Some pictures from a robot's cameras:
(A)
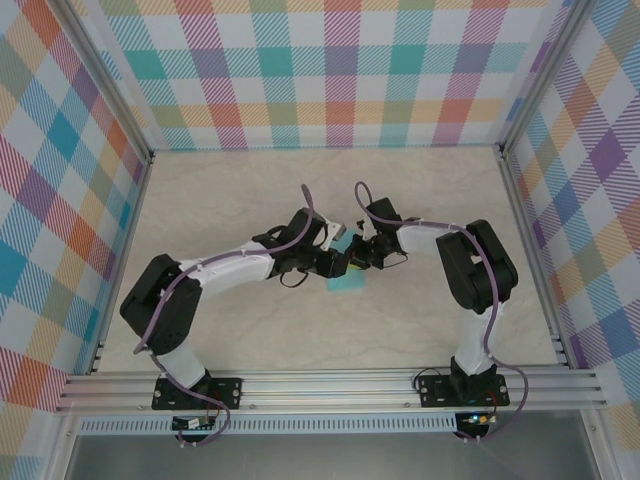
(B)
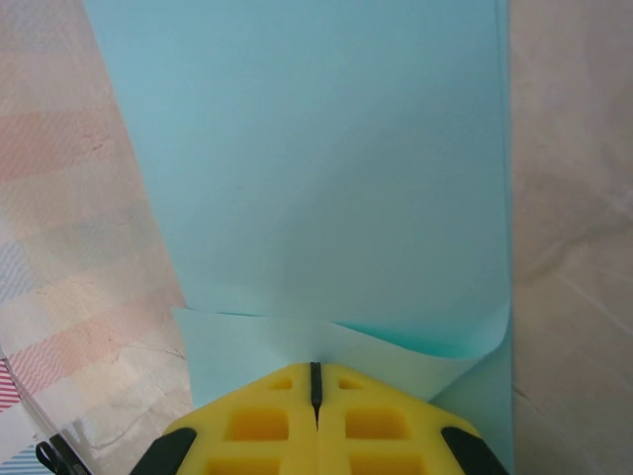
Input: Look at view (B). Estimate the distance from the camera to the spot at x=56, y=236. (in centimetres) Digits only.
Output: 19.5
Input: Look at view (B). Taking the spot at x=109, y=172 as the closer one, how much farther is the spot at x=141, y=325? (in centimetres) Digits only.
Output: 2.9
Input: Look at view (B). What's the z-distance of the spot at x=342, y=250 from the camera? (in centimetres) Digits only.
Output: 7.6
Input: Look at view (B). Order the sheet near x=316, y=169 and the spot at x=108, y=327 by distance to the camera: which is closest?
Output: sheet near x=316, y=169
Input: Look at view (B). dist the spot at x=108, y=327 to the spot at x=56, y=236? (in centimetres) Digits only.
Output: 5.3
